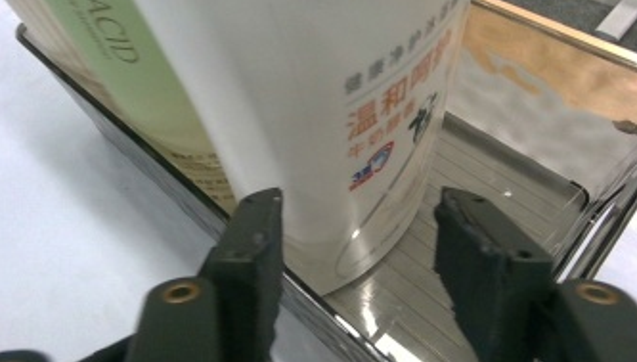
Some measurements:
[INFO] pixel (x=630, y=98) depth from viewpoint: 6.8 in
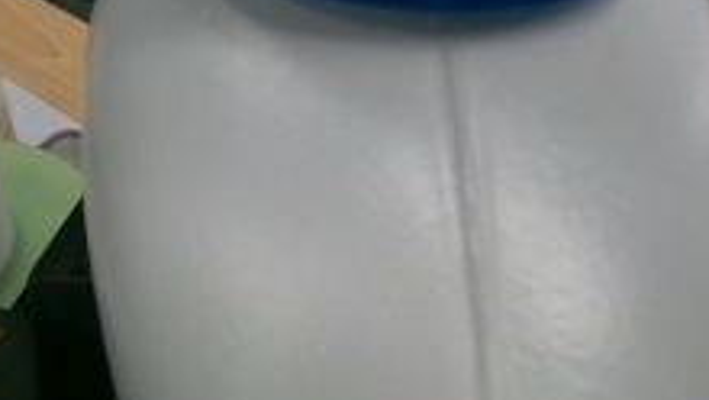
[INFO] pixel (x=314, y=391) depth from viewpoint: 2.4 in
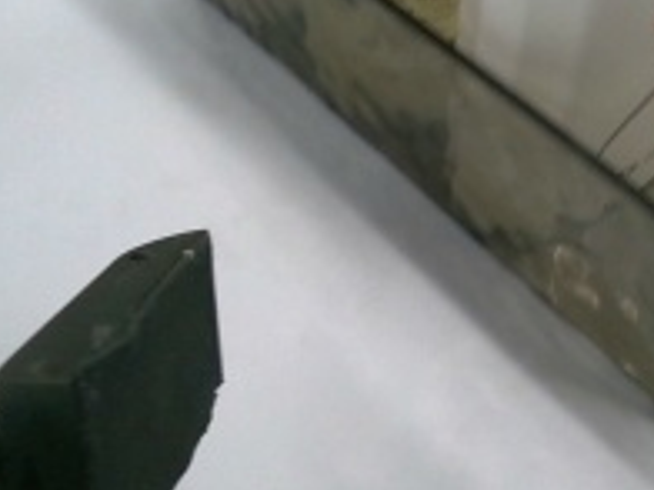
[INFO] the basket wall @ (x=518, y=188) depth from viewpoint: 7.2 in
